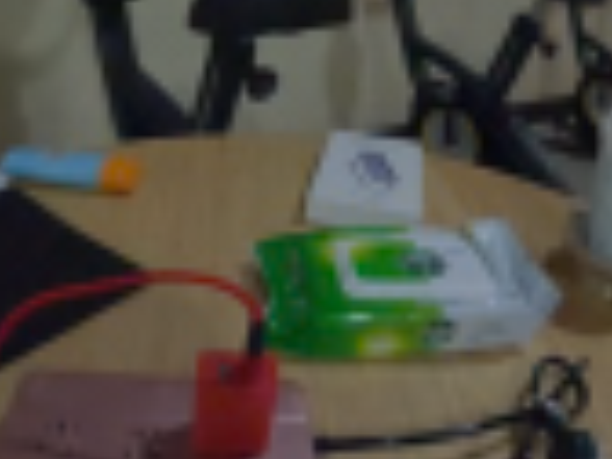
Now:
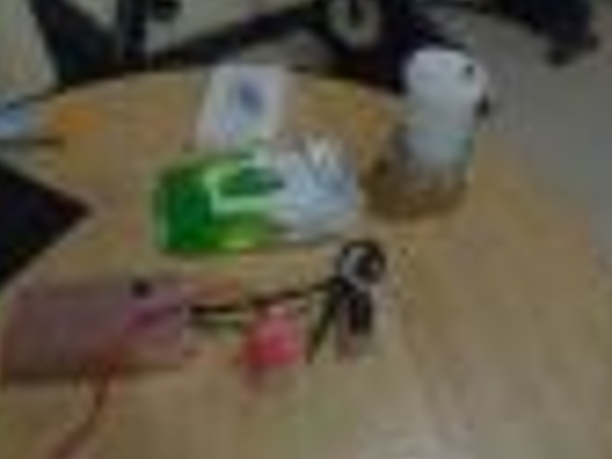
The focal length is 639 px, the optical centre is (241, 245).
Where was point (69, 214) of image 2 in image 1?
[122, 282]
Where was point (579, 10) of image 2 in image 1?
out of view
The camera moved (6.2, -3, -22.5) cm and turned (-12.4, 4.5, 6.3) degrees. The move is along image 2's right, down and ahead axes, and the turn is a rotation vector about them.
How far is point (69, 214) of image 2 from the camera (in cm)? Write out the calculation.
In image 1: (122, 282)
Lens distortion: small
Corrected for the turn = (122, 282) rotated by (12.4, -4.5, -6.3) degrees = (65, 159)
Parallax in y = 159 - 214 = -55 px
Pixels from centre = 159 - 245 = -86 px
Depth = (focal length × move down - pixels from centre × move ahead) / parallax = (639 × (-3) - (-86) × (-22.5)) / (-55) = (-1917 - 1935) / (-55) = -3852 / (-55) = 70.0 cm
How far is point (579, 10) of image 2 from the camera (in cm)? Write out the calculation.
In image 1: out of view, so can't triangulate
Depth ≈ 277.6 cm
